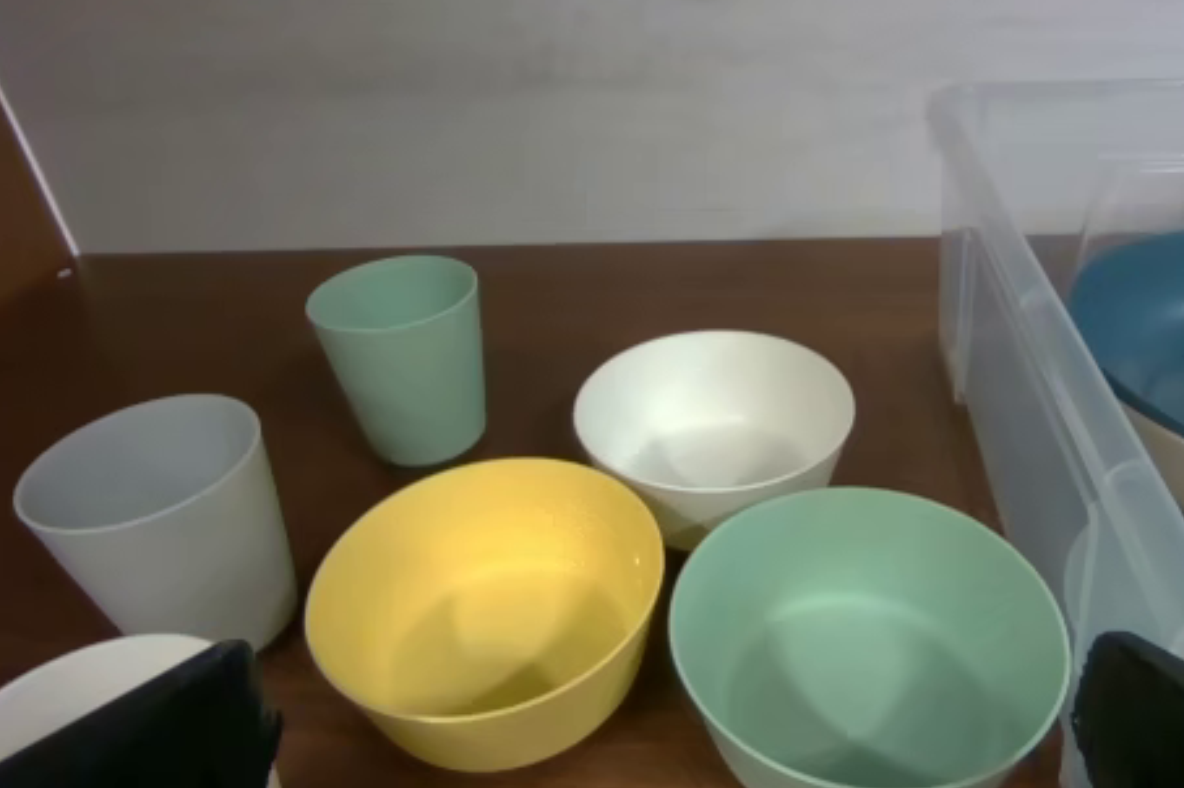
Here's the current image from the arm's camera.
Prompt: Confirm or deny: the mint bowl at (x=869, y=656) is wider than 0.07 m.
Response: yes

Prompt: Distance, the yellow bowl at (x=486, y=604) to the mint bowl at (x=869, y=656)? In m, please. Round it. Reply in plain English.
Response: The distance is about 0.14 m.

